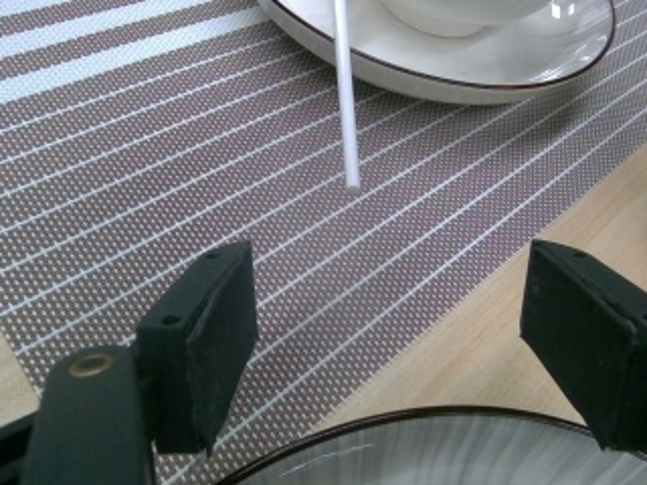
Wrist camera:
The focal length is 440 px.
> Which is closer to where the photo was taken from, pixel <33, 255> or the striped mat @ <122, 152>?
pixel <33, 255>
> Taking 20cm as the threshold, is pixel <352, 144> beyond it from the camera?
nope
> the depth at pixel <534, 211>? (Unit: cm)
approx. 17.2cm
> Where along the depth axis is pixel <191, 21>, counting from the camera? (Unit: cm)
approx. 19.7cm
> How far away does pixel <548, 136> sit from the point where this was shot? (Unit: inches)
approx. 7.7in
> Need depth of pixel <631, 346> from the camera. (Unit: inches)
approx. 2.5in
